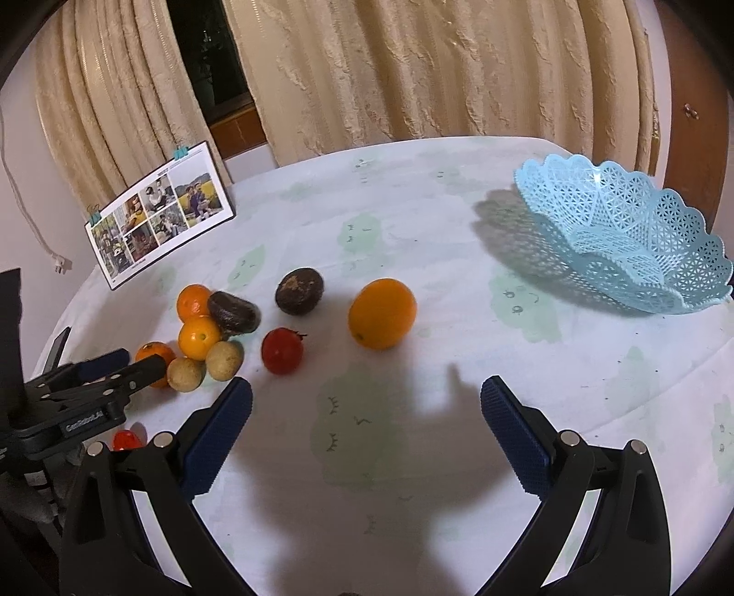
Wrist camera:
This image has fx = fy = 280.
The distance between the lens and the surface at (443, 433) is 12.4 centimeters.
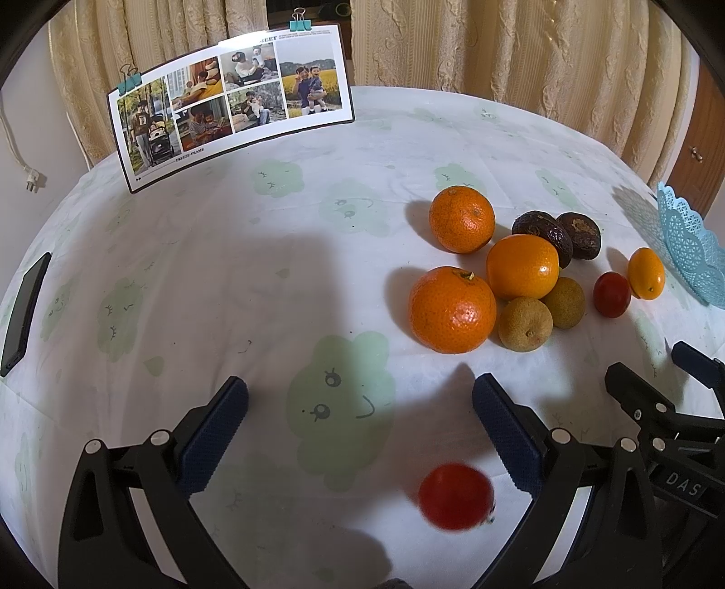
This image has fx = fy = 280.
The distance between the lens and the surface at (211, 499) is 8.1 centimeters.
